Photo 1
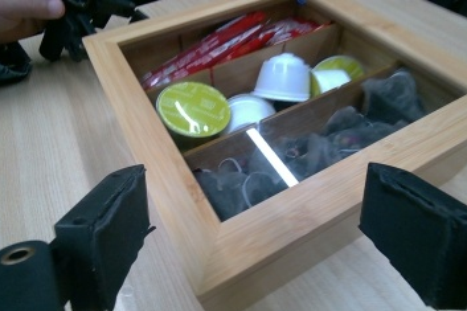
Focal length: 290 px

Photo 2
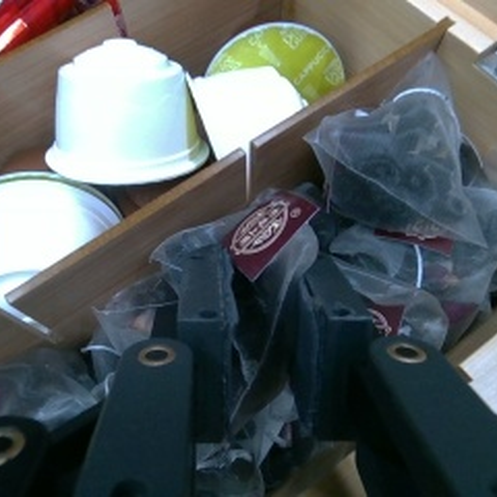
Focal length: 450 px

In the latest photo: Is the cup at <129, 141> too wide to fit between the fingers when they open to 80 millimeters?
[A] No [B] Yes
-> A
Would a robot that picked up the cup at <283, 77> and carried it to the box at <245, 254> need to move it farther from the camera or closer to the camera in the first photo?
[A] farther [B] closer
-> B
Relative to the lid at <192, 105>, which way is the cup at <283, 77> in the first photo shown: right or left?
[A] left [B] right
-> B
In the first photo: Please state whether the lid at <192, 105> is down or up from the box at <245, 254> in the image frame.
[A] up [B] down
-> A
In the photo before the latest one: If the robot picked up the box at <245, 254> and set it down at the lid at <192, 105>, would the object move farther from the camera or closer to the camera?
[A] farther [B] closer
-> A
